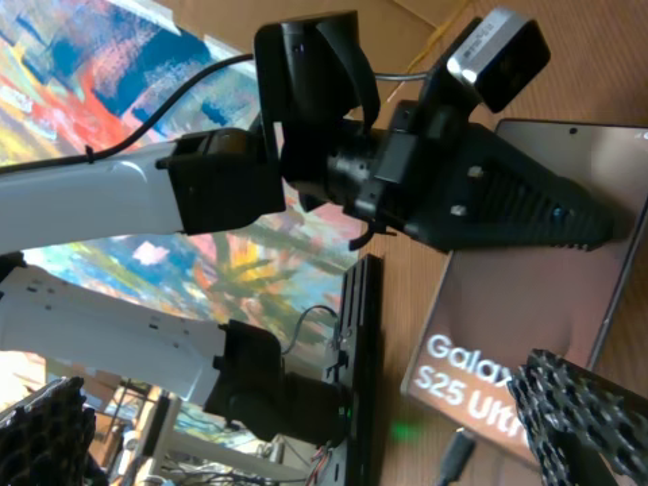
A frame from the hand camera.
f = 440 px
Prompt: depth from camera for the point at column 262, row 261
Measure in centimeters.
Response: About 129.6 cm

Prompt: depth from camera for the point at column 161, row 54
Measure in centimeters.
Response: About 83.9 cm

Prompt: depth from camera for the point at column 224, row 305
Measure in centimeters.
Response: About 152.7 cm

Prompt: depth from camera for the point at column 608, row 254
Measure in centimeters.
Response: About 19.3 cm

Prompt: depth from camera for the point at column 180, row 58
Measure in centimeters.
Response: About 83.9 cm

